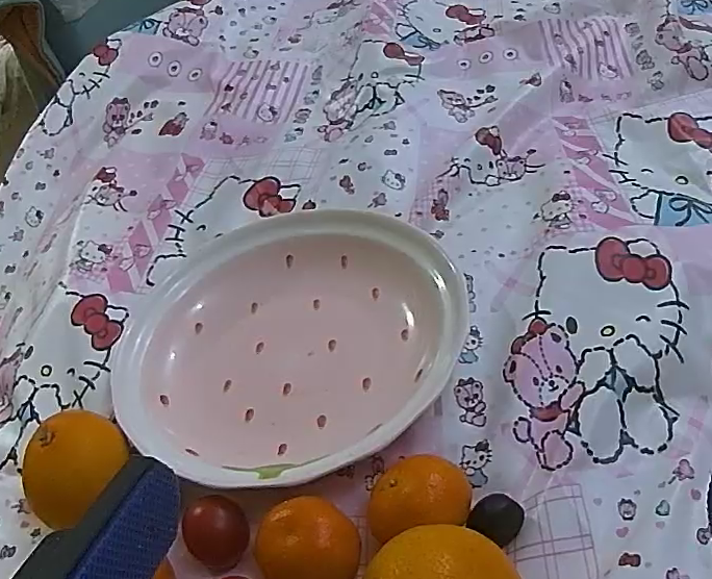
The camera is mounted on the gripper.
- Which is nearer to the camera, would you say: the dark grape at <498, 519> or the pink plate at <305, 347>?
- The dark grape
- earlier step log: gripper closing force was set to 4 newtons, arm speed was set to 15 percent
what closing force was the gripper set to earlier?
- the gripper closing force was set to 4 newtons.
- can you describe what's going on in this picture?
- an empty oval dish sits on a table covered with a pink and white cartoon cat tablecloth. several orange citrus fruits, a small round red fruit and a small dark oval one are gathered along the bottom edge. part of a black and blue gripper reaches in from the lower left.
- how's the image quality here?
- a bit soft and grainy, but fairly well lit
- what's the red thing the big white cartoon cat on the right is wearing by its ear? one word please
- bow
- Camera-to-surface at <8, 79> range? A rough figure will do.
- 78 centimeters
